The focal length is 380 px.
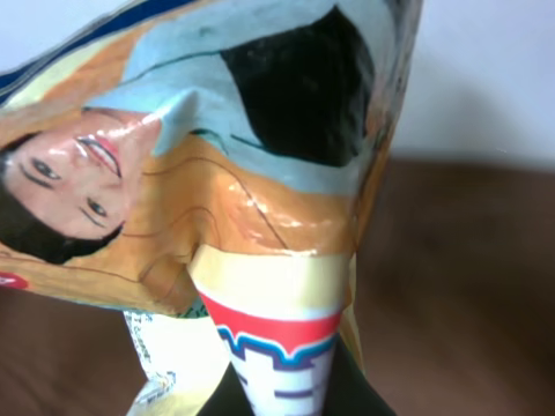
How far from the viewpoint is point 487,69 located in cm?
31.4

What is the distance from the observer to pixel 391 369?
31.5 cm

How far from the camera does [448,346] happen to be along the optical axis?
0.315 meters

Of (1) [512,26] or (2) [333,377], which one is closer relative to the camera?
(2) [333,377]

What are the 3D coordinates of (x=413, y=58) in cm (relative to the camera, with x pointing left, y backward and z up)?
(-11.9, -32.6, 13.2)

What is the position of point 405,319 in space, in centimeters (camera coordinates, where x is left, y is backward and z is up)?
(-11.4, -33.4, -10.0)

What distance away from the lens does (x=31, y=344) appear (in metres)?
0.403

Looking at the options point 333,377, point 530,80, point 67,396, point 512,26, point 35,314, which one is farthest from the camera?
point 35,314

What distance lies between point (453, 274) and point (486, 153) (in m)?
0.142

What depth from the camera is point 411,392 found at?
303 millimetres

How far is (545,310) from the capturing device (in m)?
0.312

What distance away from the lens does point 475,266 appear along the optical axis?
34.5cm

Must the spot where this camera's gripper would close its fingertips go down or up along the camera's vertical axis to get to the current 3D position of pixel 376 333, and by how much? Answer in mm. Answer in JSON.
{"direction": "down", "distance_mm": 77}

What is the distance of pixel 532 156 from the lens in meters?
0.379

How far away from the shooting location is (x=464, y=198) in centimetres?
38.4

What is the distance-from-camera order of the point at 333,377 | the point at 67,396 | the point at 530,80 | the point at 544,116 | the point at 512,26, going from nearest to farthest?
1. the point at 333,377
2. the point at 512,26
3. the point at 530,80
4. the point at 544,116
5. the point at 67,396

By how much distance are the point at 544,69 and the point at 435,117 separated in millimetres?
97

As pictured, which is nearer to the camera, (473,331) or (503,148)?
(473,331)

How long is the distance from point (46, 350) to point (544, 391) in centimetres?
46.2

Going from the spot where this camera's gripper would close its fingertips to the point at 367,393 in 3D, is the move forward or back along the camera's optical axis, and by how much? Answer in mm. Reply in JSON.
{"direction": "back", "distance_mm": 36}

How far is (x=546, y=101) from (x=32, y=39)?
56.7 centimetres

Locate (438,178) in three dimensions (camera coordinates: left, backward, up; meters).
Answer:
(-0.174, -0.402, 0.032)

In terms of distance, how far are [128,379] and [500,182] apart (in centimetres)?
42.1

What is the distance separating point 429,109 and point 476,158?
0.088m

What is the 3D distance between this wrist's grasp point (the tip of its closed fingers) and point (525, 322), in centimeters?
30.6

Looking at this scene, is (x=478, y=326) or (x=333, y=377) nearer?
(x=333, y=377)

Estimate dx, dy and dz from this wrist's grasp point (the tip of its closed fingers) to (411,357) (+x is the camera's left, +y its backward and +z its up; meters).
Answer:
(-0.113, -0.221, -0.093)
